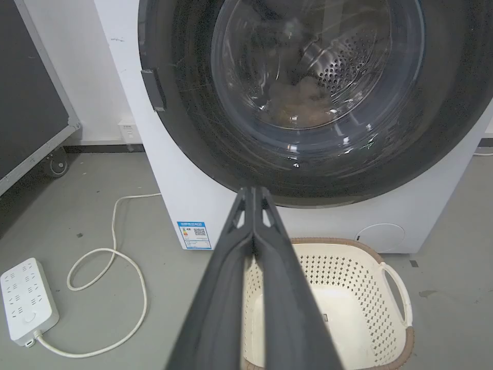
the white power strip at column 31, row 312 grip opening: 11.1cm
camera-to-white power strip at column 31, row 312 distance: 56.9cm
